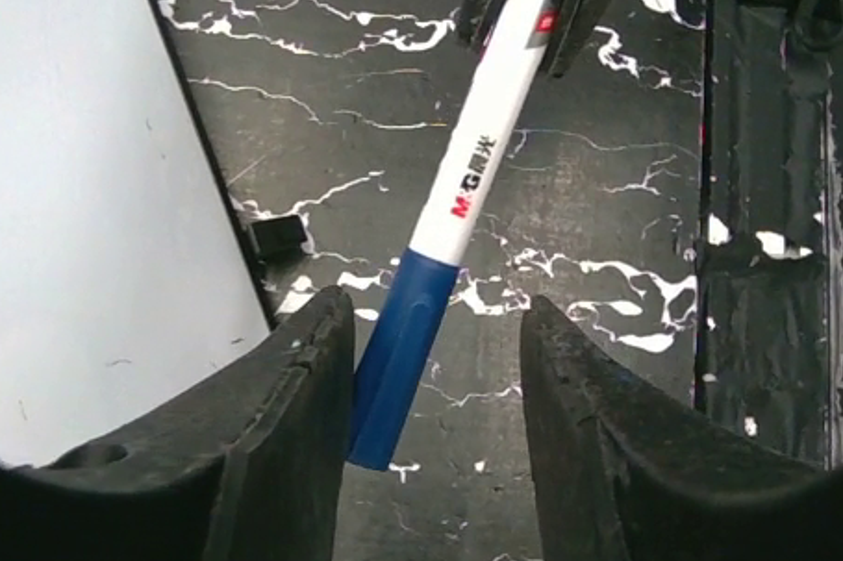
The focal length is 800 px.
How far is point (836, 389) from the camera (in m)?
0.380
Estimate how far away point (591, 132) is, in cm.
39.7
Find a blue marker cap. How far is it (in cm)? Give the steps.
Pixel: (393, 361)
Endpoints: (357, 463), (431, 257)
Span in the image = sqrt((431 - 357)^2 + (463 - 257)^2) = 219 px
True span: about 3.8 cm
Depth = focal length * true span / span in the image = 800 * 3.8 / 219 = 13.9 cm
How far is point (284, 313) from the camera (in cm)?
35.7
